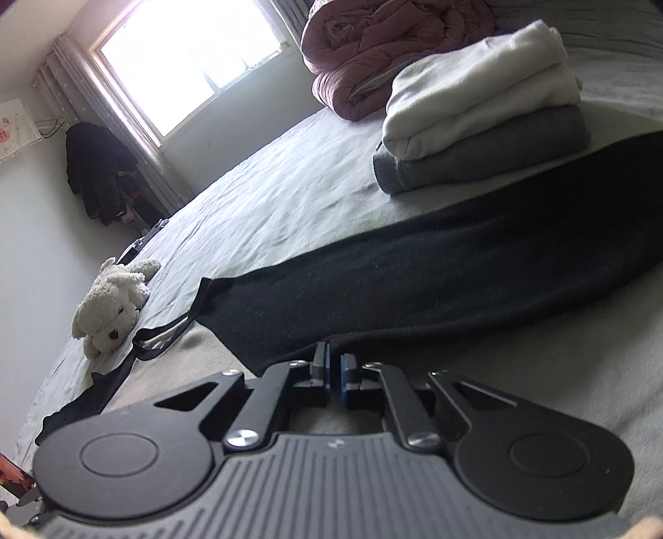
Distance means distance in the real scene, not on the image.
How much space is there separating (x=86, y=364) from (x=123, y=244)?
2160mm

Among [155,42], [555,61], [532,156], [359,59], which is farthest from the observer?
[155,42]

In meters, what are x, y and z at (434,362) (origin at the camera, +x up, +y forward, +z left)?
(-0.039, 0.129, -0.045)

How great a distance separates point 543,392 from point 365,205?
9.20 inches

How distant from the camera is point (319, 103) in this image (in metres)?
2.051

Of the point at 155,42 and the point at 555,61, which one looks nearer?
the point at 555,61

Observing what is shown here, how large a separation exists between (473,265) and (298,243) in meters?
0.195

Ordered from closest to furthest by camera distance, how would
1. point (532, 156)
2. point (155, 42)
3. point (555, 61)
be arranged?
point (555, 61), point (532, 156), point (155, 42)

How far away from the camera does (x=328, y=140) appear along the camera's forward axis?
0.615 metres

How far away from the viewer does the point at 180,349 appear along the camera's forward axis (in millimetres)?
285

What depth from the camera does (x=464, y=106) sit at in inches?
7.34

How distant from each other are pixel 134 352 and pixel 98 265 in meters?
2.227

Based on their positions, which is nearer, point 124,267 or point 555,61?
point 555,61

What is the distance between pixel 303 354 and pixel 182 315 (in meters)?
0.243

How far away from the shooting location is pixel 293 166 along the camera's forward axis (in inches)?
23.87

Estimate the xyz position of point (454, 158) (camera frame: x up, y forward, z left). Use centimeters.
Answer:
(9.3, 22.1, -9.6)

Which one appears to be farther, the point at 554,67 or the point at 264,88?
the point at 264,88

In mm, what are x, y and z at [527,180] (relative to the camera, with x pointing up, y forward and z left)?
(68, 181, -138)

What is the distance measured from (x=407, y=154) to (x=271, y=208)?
0.919 ft

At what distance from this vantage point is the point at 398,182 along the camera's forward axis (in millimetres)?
259

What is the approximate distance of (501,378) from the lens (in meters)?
0.112

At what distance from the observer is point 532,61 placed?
0.139 metres

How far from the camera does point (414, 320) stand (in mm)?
159
